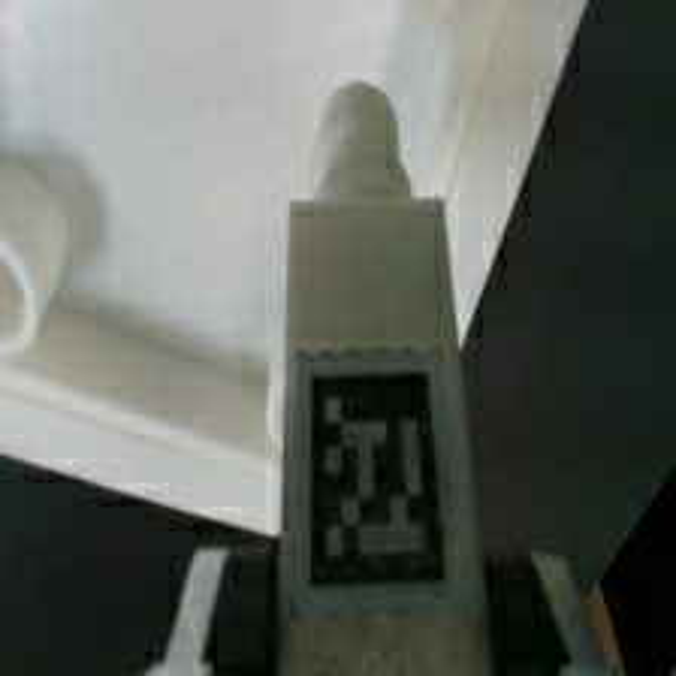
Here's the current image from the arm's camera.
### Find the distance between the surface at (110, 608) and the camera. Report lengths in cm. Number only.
26.9

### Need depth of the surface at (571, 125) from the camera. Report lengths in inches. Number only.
6.9

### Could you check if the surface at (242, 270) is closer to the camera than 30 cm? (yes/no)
Yes

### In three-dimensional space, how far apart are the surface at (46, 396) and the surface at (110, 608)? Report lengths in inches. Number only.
4.8

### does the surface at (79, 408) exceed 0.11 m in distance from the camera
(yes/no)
Yes

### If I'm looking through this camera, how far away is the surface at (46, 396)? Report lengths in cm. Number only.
17.5

